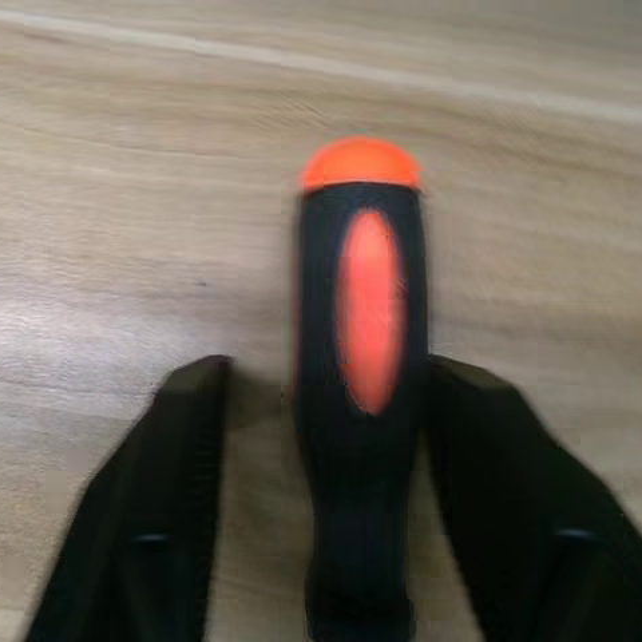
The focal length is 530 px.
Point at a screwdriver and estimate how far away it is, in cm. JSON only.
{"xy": [360, 388], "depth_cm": 8.6}
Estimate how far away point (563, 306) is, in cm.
10.9
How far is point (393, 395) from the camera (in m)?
0.087
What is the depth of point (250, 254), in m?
0.110
